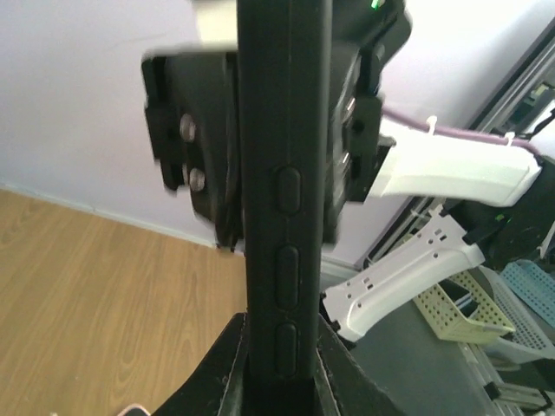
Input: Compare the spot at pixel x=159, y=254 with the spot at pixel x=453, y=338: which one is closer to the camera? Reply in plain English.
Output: The spot at pixel x=159, y=254 is closest.
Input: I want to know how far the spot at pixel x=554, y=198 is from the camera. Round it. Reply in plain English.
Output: 32cm from the camera.
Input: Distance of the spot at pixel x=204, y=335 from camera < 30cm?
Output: No
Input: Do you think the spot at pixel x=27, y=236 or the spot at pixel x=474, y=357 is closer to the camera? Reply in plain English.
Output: The spot at pixel x=27, y=236 is closer to the camera.
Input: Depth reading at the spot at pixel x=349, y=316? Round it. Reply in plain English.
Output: Somewhere near 42cm.
